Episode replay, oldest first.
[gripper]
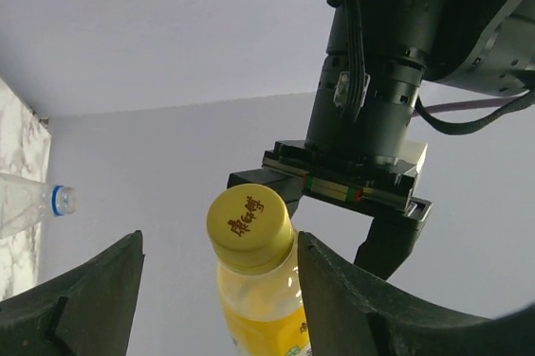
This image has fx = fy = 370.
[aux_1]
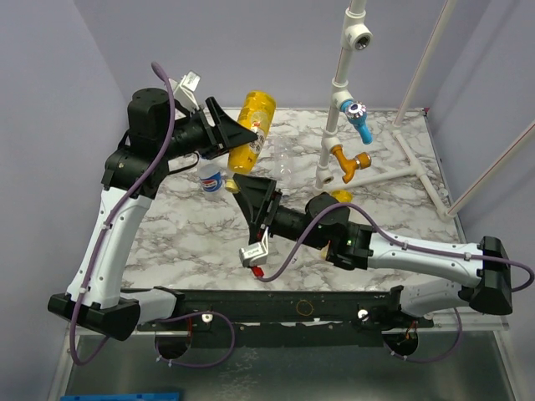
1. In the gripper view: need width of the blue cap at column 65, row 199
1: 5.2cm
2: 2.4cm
2: 2.4cm
